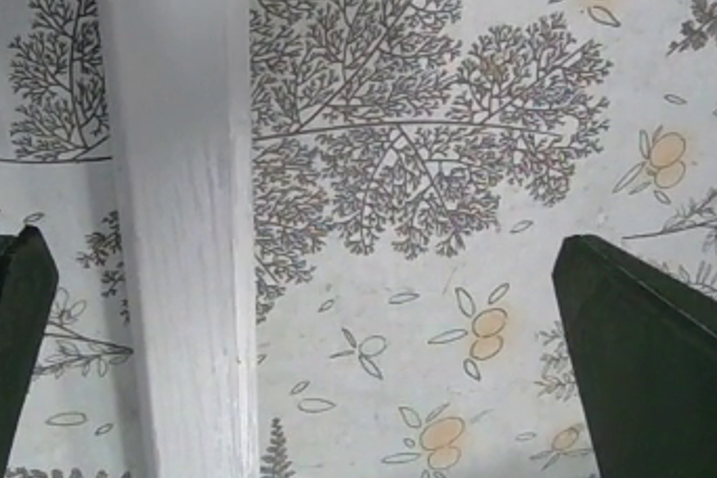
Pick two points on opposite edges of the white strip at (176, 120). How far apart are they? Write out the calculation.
Actual span ≈ 2.3 cm
Edges: (112, 126), (248, 115)
Span in the image = √((248 - 112)² + (126 - 115)²) = 136 px
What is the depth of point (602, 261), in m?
0.127
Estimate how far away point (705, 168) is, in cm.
22.7
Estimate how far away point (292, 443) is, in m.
0.226
